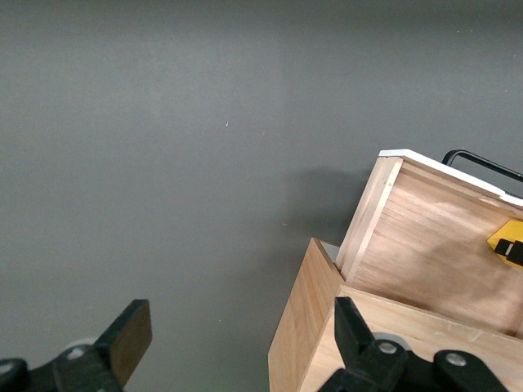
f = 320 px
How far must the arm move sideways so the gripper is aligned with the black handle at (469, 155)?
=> right: 27.7 cm
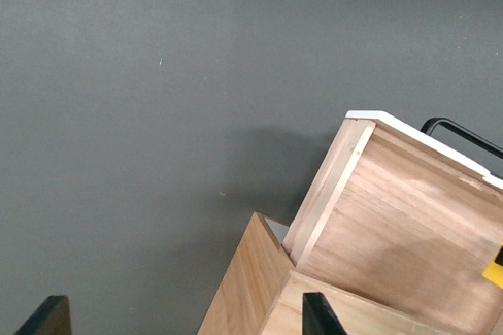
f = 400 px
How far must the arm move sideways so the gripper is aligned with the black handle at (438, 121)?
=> right: 25.6 cm
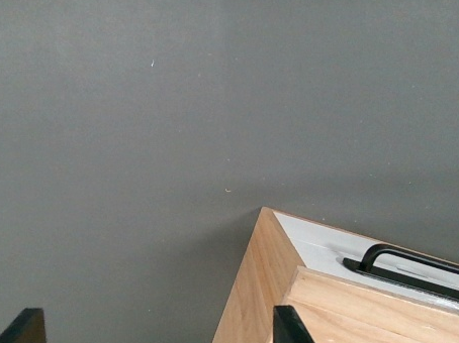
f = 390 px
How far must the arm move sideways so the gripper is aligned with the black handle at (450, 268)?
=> right: 29.2 cm
